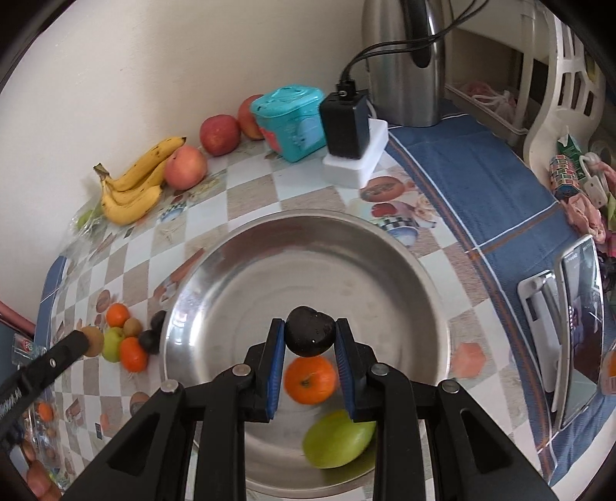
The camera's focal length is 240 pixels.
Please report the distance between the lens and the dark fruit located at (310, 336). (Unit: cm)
11.0

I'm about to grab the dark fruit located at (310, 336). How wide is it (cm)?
2.6

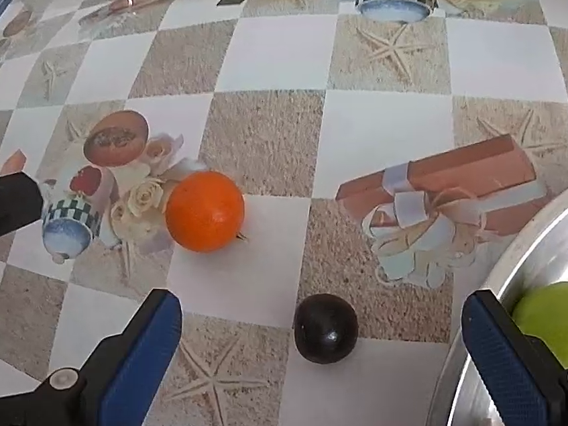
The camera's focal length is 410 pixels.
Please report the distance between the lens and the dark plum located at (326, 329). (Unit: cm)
14.0

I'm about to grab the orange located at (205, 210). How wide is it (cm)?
3.6

